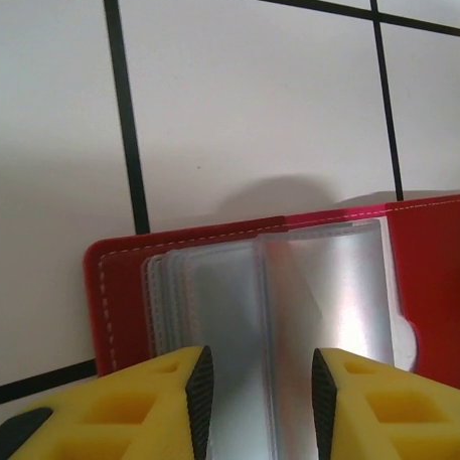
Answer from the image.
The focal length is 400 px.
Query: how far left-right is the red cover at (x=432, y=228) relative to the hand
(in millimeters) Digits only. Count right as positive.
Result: +69
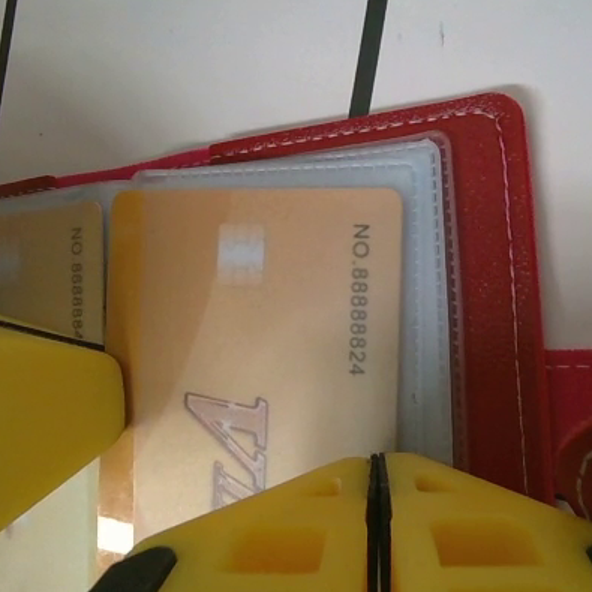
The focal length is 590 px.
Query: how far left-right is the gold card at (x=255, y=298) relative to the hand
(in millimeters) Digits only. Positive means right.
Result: -21
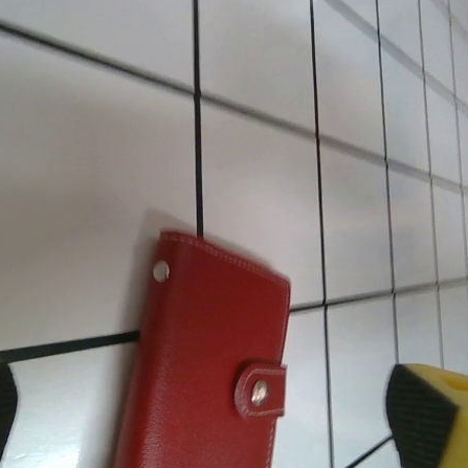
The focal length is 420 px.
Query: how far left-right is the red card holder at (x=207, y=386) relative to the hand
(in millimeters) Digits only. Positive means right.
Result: +3
